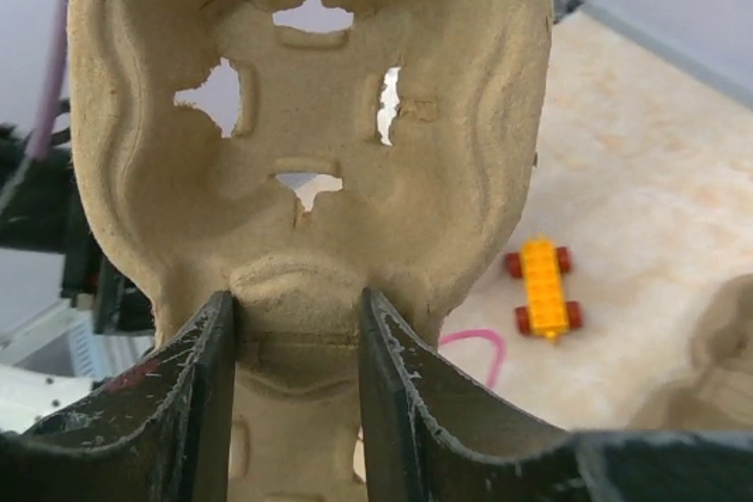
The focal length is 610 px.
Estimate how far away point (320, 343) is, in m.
0.149
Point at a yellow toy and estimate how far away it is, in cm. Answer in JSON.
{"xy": [551, 317], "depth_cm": 58.3}
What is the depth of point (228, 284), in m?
0.150
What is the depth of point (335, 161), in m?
0.178
